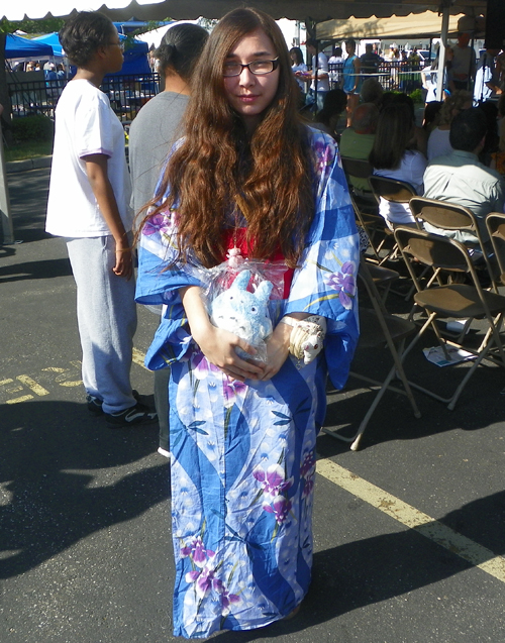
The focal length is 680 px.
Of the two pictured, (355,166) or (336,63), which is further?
(336,63)

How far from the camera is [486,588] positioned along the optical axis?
2363mm

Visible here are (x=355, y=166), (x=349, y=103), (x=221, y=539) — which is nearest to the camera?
(x=221, y=539)

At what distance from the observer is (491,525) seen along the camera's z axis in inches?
106

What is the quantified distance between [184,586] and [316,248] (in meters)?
1.12

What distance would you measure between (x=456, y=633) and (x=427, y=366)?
2.09m

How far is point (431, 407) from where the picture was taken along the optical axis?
3.65m

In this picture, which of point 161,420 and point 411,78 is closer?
point 161,420

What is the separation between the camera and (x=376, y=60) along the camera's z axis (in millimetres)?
17609

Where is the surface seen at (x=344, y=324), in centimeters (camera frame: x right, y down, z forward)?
(26, 1, 192)

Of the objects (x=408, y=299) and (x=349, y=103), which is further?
(x=349, y=103)

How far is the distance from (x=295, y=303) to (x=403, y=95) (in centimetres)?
531

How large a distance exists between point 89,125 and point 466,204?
2618 millimetres

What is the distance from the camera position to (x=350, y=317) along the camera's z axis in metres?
1.93

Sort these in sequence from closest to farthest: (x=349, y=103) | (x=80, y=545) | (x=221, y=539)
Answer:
1. (x=221, y=539)
2. (x=80, y=545)
3. (x=349, y=103)

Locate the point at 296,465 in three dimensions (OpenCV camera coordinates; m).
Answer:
(0.13, 0.43, 2.02)

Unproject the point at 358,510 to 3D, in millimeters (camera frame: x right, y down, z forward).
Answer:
(436, 780, 2816)

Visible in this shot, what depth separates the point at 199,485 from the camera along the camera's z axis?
80.6 inches

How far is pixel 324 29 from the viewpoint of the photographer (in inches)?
508

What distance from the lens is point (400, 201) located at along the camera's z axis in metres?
5.16

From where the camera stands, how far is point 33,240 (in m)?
7.39

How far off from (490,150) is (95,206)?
14.8 ft

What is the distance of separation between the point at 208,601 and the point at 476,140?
3568mm
